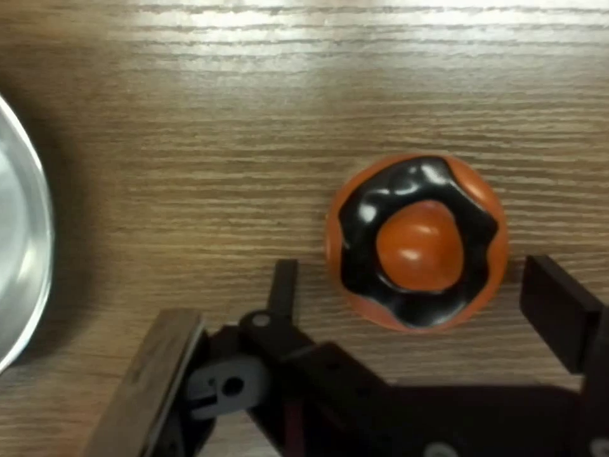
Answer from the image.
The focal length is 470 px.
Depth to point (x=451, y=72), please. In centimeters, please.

16 cm.

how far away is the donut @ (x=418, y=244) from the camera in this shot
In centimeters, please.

15 cm.

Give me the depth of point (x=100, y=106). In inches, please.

7 in.

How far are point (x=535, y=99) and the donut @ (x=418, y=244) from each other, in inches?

3 in.

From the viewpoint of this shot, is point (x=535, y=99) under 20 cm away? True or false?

True.

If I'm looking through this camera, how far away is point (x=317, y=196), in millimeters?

175 mm.

